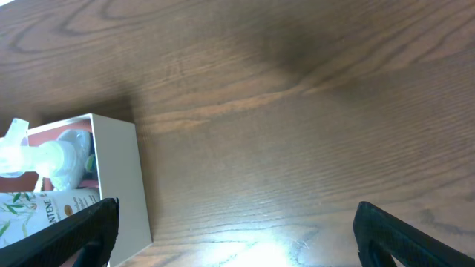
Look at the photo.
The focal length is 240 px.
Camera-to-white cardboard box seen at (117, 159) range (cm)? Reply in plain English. Maybe 31.1 cm.
